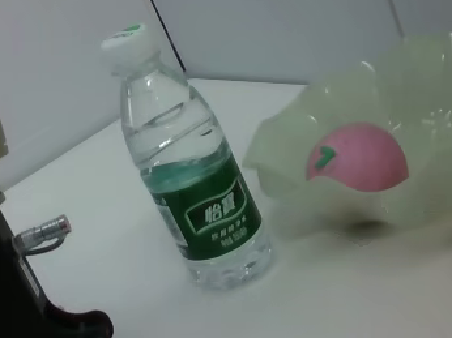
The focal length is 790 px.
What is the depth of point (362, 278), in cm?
47.5
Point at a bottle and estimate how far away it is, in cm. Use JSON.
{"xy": [174, 137], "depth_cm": 48.1}
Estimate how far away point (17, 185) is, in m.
0.911
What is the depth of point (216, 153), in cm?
48.9
